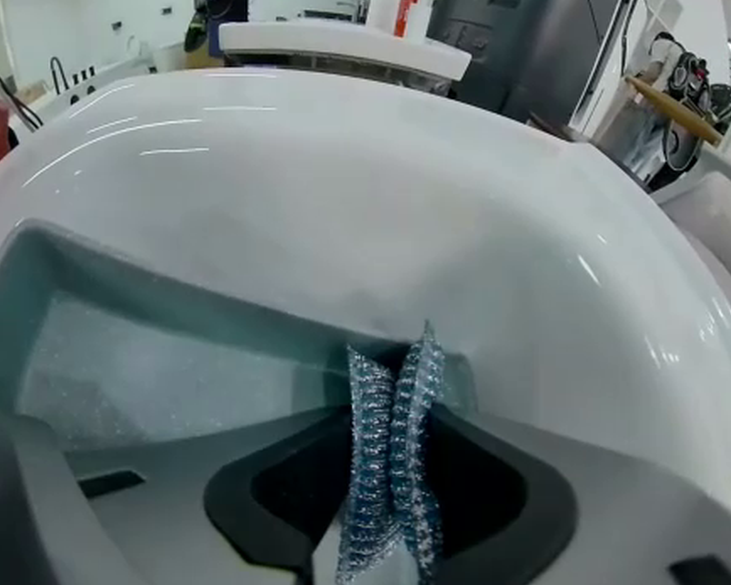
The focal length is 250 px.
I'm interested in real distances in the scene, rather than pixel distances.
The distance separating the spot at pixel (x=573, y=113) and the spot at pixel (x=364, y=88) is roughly 990 mm.
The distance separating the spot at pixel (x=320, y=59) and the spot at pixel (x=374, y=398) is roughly 575 mm.
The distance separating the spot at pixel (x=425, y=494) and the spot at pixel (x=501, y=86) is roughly 959 mm.
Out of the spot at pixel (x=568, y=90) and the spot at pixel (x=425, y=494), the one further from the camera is the spot at pixel (x=568, y=90).
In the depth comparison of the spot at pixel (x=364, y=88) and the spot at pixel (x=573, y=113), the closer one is the spot at pixel (x=364, y=88).
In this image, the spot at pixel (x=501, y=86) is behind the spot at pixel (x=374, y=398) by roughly 490 mm.
